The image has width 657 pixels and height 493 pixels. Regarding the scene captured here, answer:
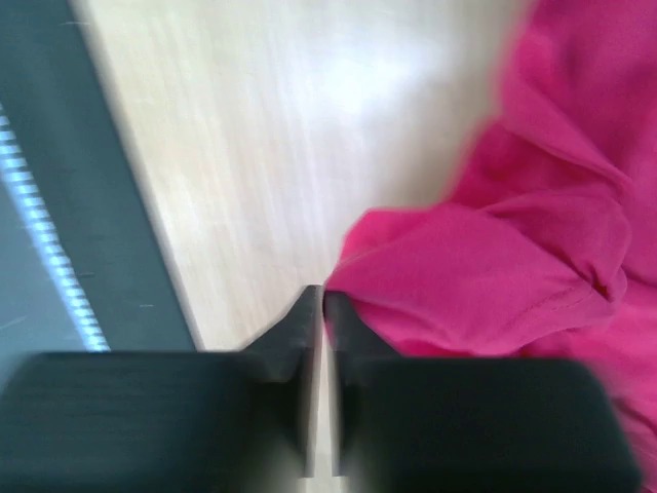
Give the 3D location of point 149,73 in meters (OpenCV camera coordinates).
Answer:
(-0.118, -0.113, 0.260)

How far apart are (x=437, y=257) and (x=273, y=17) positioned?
165 millimetres

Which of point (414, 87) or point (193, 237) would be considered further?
point (193, 237)

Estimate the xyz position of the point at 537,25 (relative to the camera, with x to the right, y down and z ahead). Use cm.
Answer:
(9.3, -9.9, 17.9)

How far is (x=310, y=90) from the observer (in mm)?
236

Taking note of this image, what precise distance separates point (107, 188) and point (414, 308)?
265 millimetres

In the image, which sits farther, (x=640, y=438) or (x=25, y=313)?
(x=25, y=313)

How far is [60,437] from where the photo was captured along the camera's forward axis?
3.1cm

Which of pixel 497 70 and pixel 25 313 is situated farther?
pixel 25 313

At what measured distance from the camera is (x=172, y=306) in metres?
0.345

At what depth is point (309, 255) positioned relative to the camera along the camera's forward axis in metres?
0.285

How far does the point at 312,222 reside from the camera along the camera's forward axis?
27.3 cm

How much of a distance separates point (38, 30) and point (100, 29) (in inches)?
1.86

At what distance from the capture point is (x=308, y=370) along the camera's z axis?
0.073m

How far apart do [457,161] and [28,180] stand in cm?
33.3

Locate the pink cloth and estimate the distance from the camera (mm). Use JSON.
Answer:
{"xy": [534, 236], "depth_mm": 186}

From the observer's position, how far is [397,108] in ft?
0.744

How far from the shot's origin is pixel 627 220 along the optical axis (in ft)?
0.617
